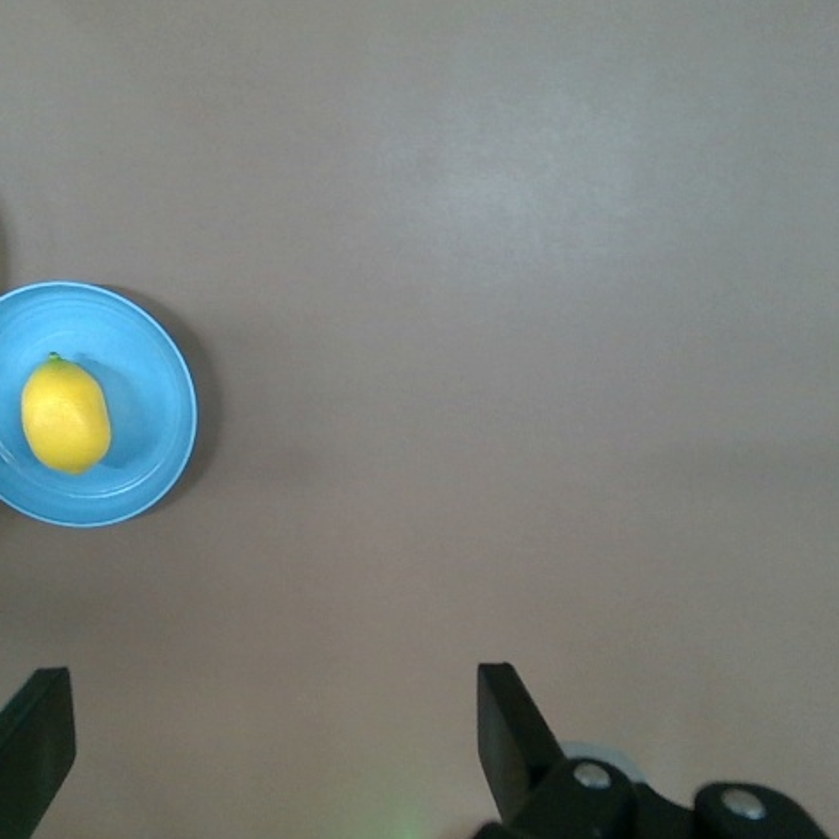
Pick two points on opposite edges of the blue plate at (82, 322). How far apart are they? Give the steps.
True size ≈ 19.6 cm
Endpoints: (71, 283), (71, 525)
Apparent size = 525 - 283 = 242 px
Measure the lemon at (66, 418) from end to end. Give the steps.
True size ≈ 7.8 cm
Endpoints: (29, 381), (104, 456)
Apparent size = √((104 - 29)² + (456 - 381)²) = 106 px
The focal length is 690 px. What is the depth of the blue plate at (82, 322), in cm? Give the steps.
Depth = focal length · true size / apparent size = 690 · 19.6 / 242 = 55.9 cm
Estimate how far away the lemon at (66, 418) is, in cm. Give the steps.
Depth = focal length · true size / apparent size = 690 · 7.8 / 106 = 50.8 cm
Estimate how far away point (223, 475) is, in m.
0.577
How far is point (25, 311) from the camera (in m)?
0.530
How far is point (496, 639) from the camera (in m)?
0.612
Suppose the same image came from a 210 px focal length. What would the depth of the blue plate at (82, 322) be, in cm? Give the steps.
Depth = focal length · true size / apparent size = 210 · 19.6 / 242 = 17.0 cm
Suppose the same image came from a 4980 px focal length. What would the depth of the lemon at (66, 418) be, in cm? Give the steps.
Depth = focal length · true size / apparent size = 4980 · 7.8 / 106 = 366.5 cm
